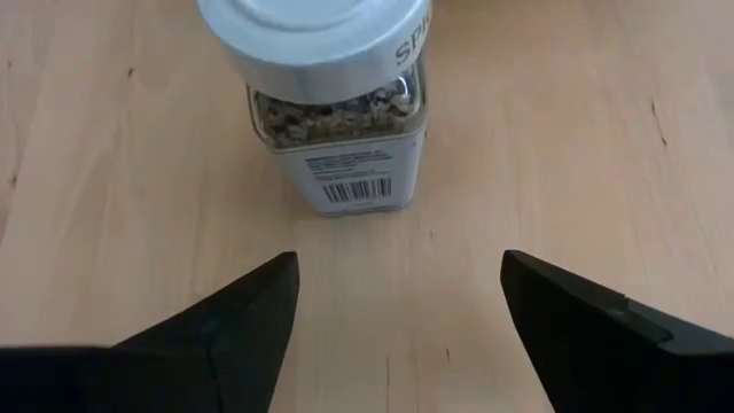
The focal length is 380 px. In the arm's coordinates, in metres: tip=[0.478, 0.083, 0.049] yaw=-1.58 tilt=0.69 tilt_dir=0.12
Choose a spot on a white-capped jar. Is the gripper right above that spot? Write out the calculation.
White-capped jar: at (325, 53)
Where the gripper would land: (405, 289)
Error right in the picture ≈ -0.011 m
Error up in the picture ≈ 0.026 m
Picture right, in the arm's axes = (cos(yaw), sin(yaw)) = (cos(-1.58), sin(-1.58)) = (-0.009, -1.000)
Picture up, in the arm's axes = (-sin(yaw), cos(yaw)) = (1.000, -0.009)
Move = error right × picture right + error up × picture up = -0.011 × (-0.009, -1.000) + 0.026 × (1.000, -0.009) = (0.026, 0.011) m
Target = tip + move = (0.478, 0.083) + (0.026, 0.011) = (0.504, 0.094) m
Length of the move = √(0.026² + 0.011²) = 0.028 m
Lined up (within 0.02 m)? 0.028 ≥ 0.02, so no
